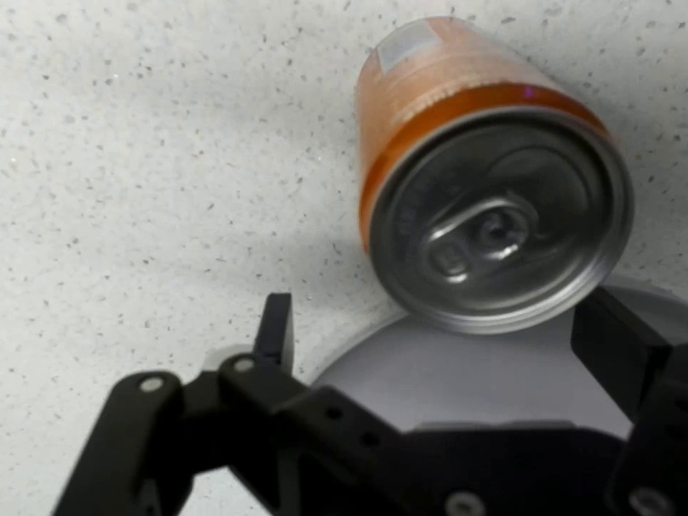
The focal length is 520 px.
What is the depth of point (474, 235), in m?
0.109
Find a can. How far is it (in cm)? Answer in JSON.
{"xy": [497, 192], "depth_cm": 10.5}
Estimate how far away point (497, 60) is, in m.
0.120
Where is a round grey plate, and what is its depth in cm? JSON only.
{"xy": [427, 375], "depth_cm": 26.8}
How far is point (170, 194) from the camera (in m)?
0.220
